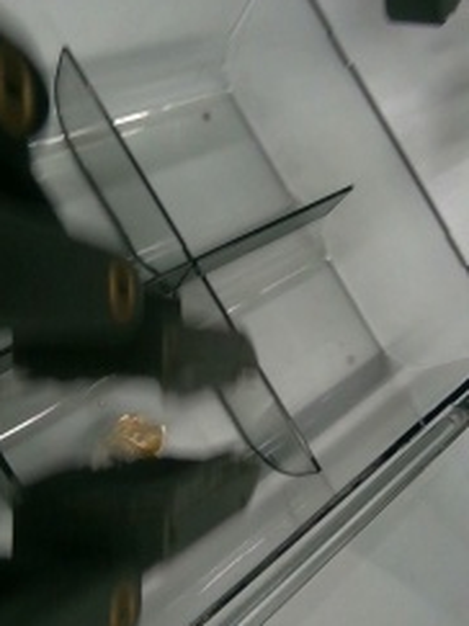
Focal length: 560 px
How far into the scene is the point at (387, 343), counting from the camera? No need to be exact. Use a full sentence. Along the camera's viewing axis, the point at (387, 343) is 0.18 m out.
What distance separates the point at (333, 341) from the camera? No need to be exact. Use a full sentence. Seen from the camera, the point at (333, 341) lies at a depth of 0.18 m.
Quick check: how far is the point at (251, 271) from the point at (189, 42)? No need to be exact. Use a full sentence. The vector from the point at (251, 271) to the point at (189, 42) has a length of 0.07 m.
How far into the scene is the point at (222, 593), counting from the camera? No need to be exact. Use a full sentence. The depth at the point at (222, 593) is 0.14 m.
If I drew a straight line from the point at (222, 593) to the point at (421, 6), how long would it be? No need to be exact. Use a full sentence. Measured point to point, the point at (222, 593) and the point at (421, 6) are 0.16 m apart.
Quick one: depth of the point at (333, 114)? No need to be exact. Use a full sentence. The camera is separated from the point at (333, 114) by 0.16 m.
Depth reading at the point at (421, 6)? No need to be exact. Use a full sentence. The distance from the camera to the point at (421, 6) is 0.15 m.
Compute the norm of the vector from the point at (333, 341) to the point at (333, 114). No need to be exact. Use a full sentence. The 3D distance between the point at (333, 341) and the point at (333, 114) comes to 0.07 m.
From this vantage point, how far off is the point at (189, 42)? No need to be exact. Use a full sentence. Relative to the camera, the point at (189, 42) sits at a depth of 0.17 m.
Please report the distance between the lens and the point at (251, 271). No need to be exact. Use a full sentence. Measured from the camera, the point at (251, 271) is 0.17 m away.
